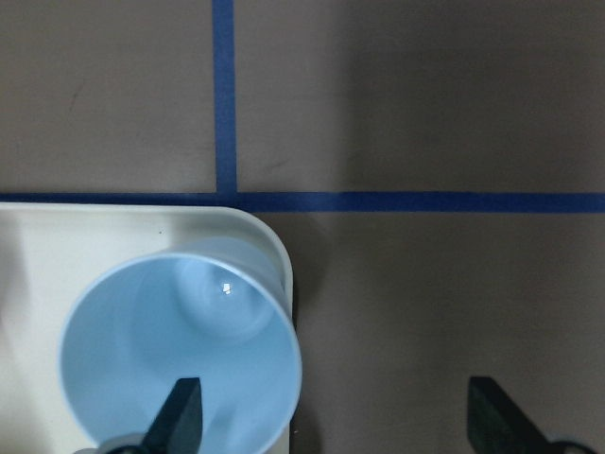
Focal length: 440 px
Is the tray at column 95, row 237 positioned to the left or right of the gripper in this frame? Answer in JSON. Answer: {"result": "left"}
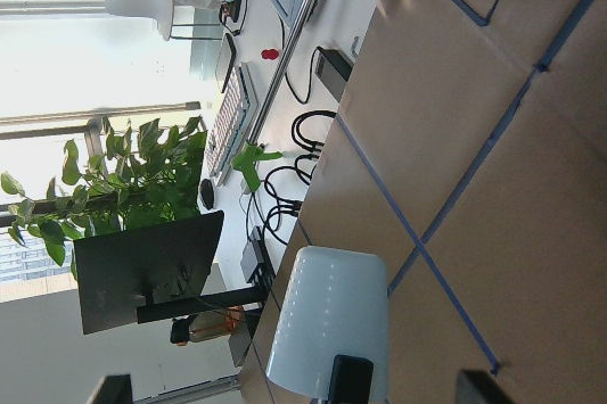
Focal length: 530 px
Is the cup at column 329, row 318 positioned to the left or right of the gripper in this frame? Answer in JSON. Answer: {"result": "right"}
